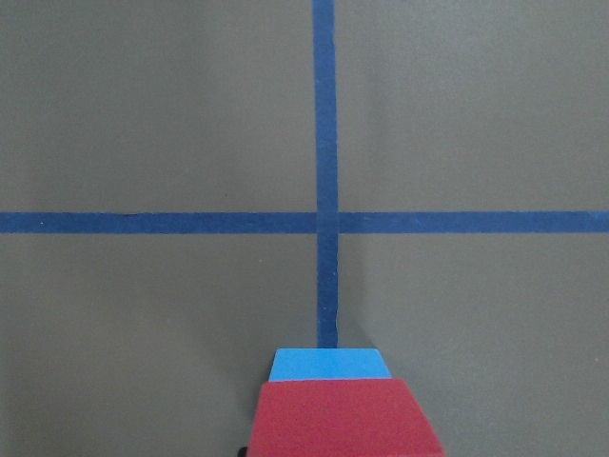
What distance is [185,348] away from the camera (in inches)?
8.40

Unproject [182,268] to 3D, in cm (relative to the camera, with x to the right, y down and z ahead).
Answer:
(-5.9, 1.8, 21.2)

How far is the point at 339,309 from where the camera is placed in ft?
0.690

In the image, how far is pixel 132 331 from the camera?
214mm

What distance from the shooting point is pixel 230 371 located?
21.3 cm

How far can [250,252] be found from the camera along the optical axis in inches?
8.28

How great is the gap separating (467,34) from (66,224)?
20.9 cm

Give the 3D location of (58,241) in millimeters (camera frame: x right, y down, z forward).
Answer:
(-119, 5, 213)

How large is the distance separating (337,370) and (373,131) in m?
0.109

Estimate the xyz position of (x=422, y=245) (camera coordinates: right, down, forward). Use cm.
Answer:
(5.5, 0.7, 20.8)

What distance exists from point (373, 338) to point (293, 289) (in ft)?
0.146

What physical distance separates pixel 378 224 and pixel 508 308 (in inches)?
2.88

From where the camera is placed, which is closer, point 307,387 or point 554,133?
point 307,387

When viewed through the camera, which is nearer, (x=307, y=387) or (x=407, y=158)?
(x=307, y=387)

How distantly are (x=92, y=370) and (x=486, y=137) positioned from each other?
21.9cm

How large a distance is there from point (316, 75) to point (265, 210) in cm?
6.7

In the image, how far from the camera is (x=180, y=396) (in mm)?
215

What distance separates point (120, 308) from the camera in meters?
0.213

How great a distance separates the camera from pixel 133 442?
8.52 inches

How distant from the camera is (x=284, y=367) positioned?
189 mm
